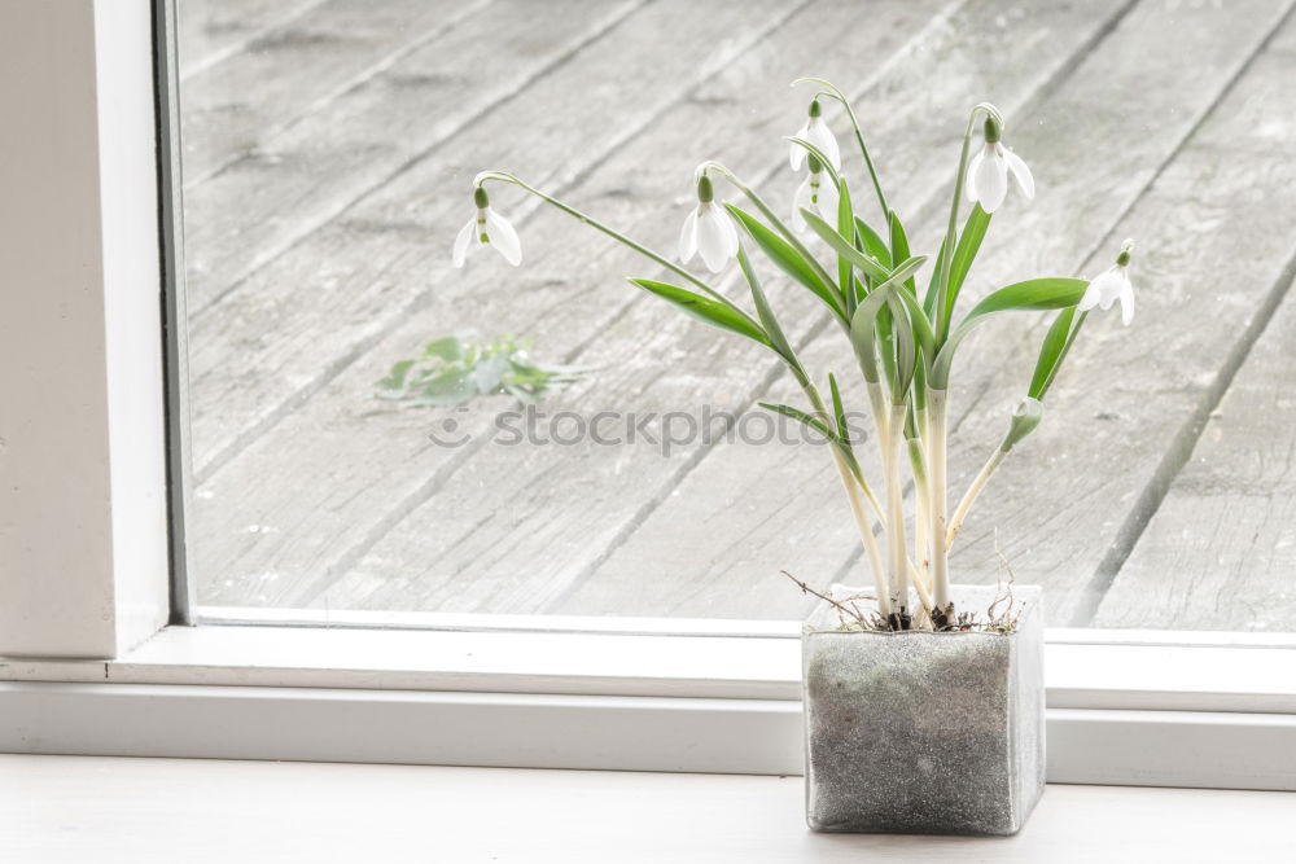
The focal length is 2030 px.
### Checking: how far is the green stem at (605, 231) from my camera right now? Answer in a sentence.
From the look of it, the green stem at (605, 231) is 66.9 cm from the camera.

### Checking: how far is the green leaf at (1007, 303) from my camera right now? Answer in a sentence.
From the look of it, the green leaf at (1007, 303) is 68.4 cm from the camera.

### Checking: how far is the gray planter from my camera right now? Answer in a sentence.
From the look of it, the gray planter is 70.1 cm from the camera.

### Checking: how far is the surface at (236, 377) from my camera right now? Answer in a sentence.
From the look of it, the surface at (236, 377) is 100.0 cm from the camera.

### Checking: how far is the surface at (671, 421) from my camera right now? Answer in a sentence.
From the look of it, the surface at (671, 421) is 96.2 cm from the camera.

### Checking: how far is the surface at (5, 166) from my camera right now? Answer in a sentence.
From the look of it, the surface at (5, 166) is 77.3 cm from the camera.

### How far from the camera would you say the surface at (779, 729) is? Answer in a sentence.
The distance from the camera to the surface at (779, 729) comes out to 77.5 cm.

